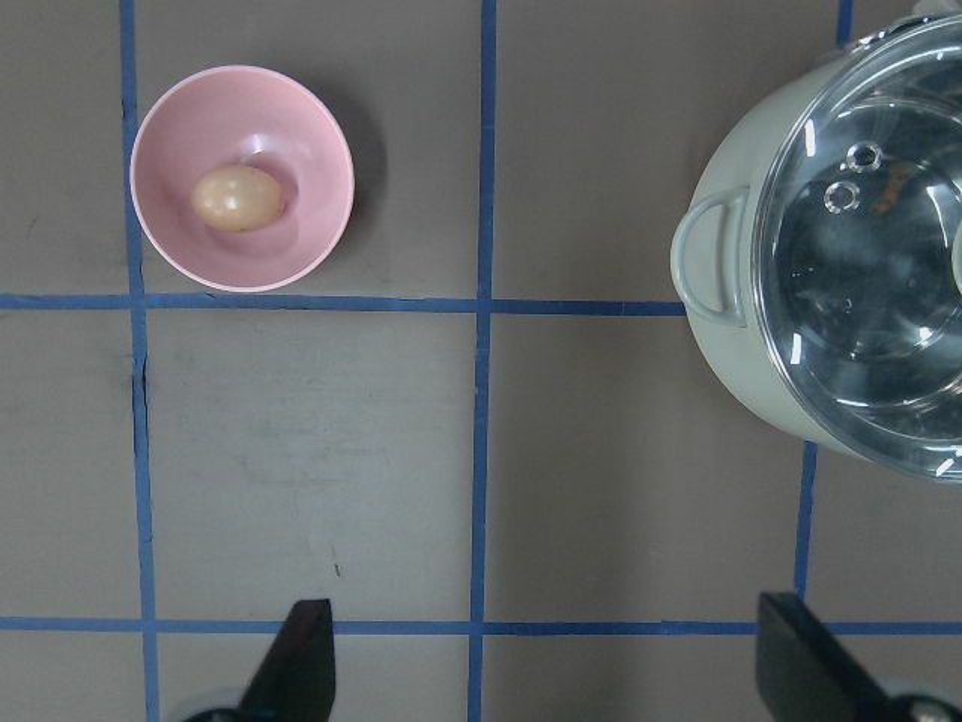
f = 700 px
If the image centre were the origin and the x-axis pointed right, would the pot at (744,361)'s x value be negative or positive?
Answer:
Positive
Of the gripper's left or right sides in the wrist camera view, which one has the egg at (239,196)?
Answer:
Left
